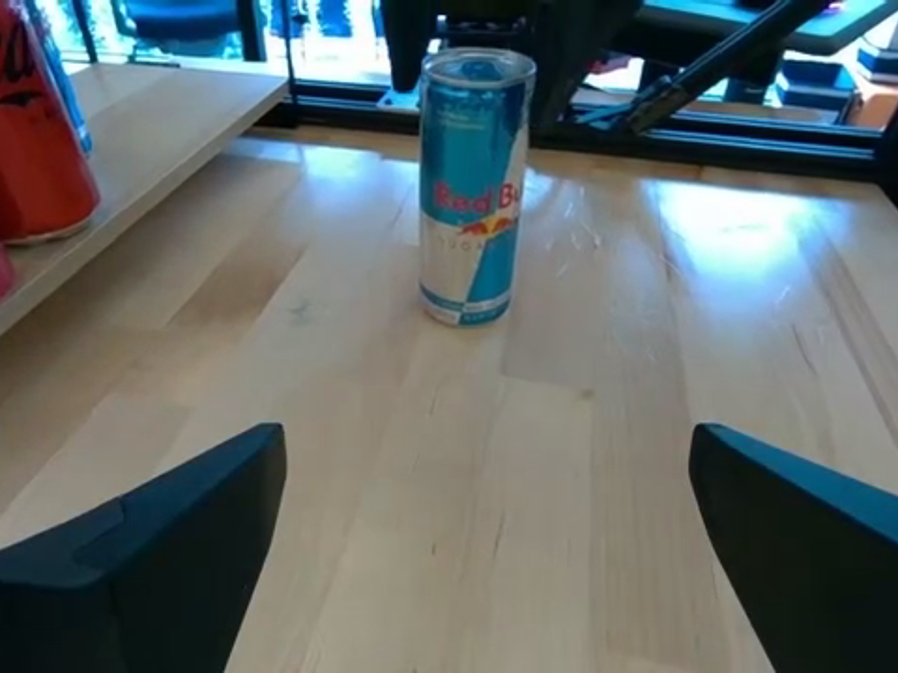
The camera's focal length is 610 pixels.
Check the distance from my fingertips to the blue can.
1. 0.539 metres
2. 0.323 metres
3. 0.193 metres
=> 3. 0.193 metres
